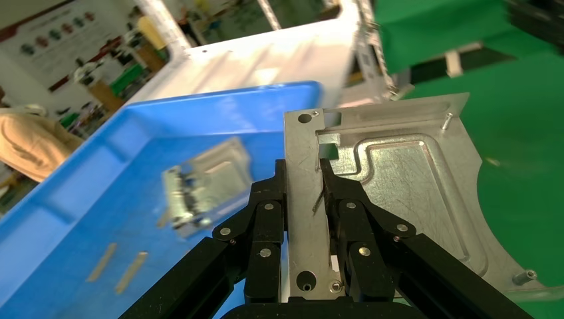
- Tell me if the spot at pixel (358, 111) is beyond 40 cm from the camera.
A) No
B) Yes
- A
